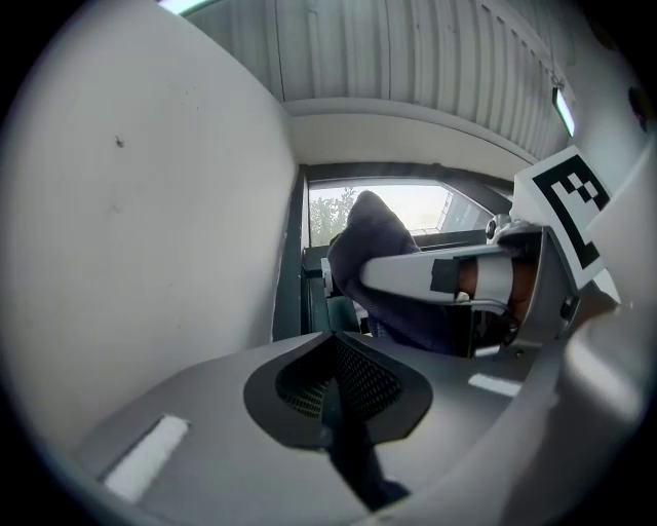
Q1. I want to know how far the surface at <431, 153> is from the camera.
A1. 826 millimeters

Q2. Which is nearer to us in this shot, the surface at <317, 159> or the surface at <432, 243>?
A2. The surface at <432, 243>

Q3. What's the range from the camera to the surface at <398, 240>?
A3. 127 millimeters

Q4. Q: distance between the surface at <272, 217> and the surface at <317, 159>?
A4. 774 millimeters

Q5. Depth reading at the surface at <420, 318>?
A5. 108 millimeters

